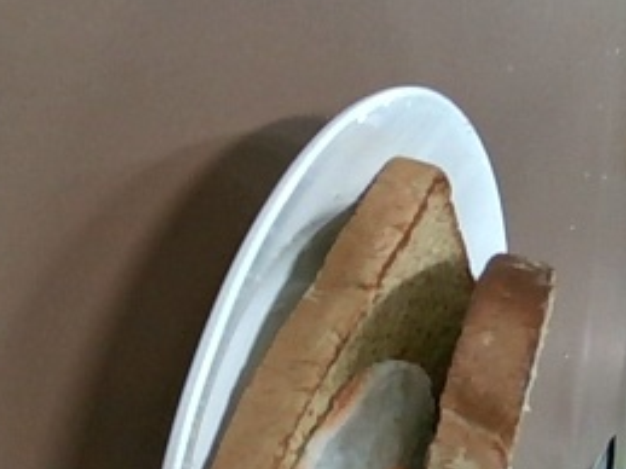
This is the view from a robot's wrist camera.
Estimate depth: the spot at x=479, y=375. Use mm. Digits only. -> 218
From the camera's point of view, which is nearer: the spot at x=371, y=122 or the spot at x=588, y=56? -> spot at x=371, y=122
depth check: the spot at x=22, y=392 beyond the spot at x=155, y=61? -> No.
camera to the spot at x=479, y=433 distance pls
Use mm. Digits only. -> 216
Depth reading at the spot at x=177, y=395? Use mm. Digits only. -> 230
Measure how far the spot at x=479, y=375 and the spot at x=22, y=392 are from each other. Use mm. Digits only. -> 103
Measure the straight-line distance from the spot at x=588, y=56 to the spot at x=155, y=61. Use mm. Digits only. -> 428
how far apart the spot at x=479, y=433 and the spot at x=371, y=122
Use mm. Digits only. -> 81
